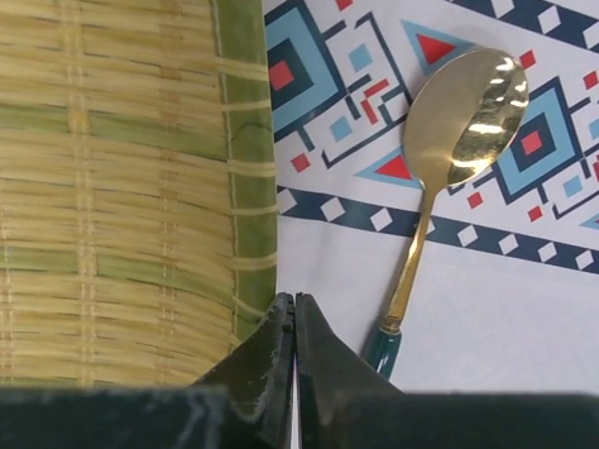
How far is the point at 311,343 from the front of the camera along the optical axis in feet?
0.328

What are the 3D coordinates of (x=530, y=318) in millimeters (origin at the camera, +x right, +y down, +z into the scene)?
(97, 39, 204)

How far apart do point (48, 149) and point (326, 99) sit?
84 millimetres

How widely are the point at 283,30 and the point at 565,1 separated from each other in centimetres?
9.5

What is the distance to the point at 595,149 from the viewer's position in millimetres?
184

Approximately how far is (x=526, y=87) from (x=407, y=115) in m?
0.036

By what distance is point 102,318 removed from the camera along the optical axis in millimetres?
159

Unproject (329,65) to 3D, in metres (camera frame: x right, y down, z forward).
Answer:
(0.009, -0.050, 0.156)

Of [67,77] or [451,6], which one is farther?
[451,6]

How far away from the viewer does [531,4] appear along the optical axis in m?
0.163

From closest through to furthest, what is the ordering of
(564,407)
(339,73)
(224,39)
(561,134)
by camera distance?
(564,407) < (224,39) < (339,73) < (561,134)

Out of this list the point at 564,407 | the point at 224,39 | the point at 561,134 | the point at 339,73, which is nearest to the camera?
the point at 564,407

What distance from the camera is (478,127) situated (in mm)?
148

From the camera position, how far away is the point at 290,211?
170 millimetres

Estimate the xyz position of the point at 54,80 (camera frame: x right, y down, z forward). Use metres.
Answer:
(-0.065, -0.038, 0.132)

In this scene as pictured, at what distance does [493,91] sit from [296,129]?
2.38 inches

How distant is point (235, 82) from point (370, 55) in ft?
0.160

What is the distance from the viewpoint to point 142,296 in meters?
0.157

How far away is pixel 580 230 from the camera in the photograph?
19.4cm

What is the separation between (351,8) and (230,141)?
57 mm

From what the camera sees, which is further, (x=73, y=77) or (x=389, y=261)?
(x=389, y=261)

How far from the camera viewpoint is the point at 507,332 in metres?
0.204

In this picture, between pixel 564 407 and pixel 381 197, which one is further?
pixel 381 197
